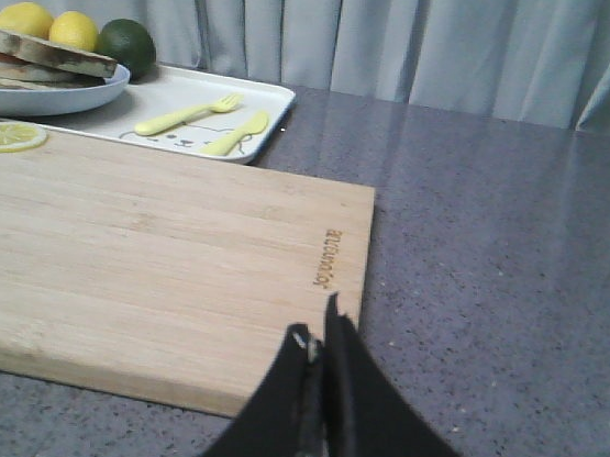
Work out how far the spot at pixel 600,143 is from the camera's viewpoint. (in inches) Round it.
27in
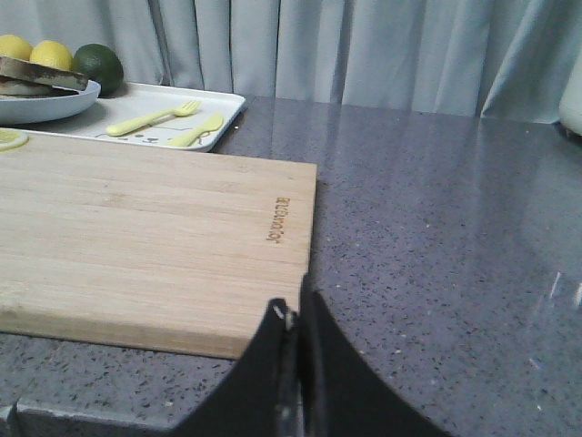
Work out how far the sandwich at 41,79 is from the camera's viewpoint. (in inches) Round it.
19in
